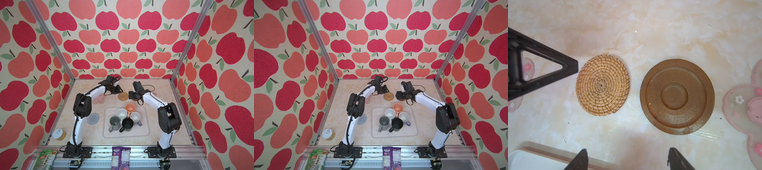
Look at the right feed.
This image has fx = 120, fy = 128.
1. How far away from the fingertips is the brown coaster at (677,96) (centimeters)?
12.7 cm
